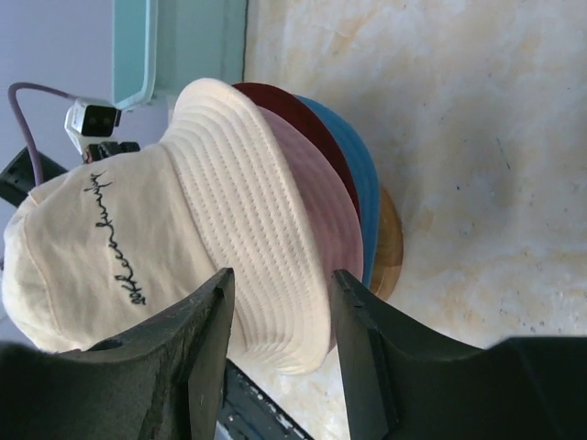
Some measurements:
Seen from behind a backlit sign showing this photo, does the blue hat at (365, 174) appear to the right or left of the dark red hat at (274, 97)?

left

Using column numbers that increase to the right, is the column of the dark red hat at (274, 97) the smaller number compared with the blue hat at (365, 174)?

yes

